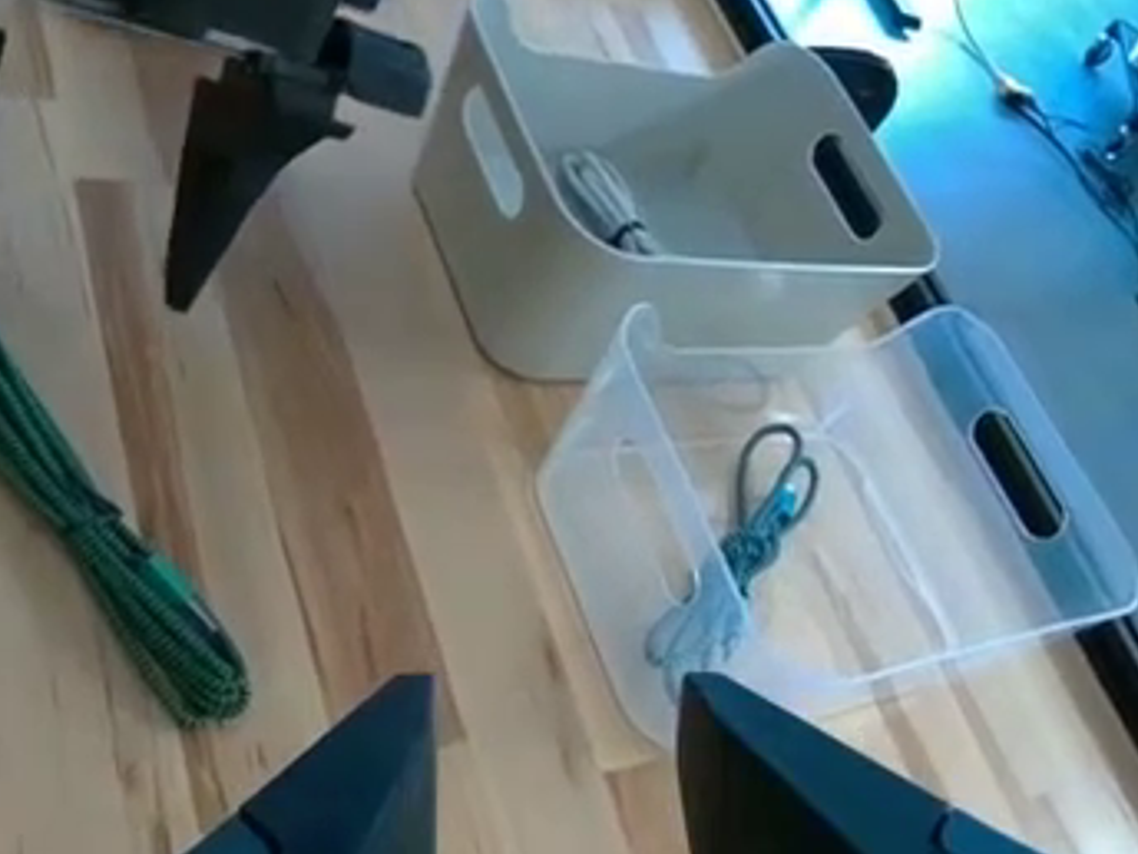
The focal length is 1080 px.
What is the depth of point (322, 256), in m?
0.42
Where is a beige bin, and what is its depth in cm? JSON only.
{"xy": [739, 150], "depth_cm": 52.7}
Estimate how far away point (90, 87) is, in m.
0.41
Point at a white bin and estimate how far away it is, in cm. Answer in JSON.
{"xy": [954, 551], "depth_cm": 48.8}
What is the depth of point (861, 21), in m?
2.80
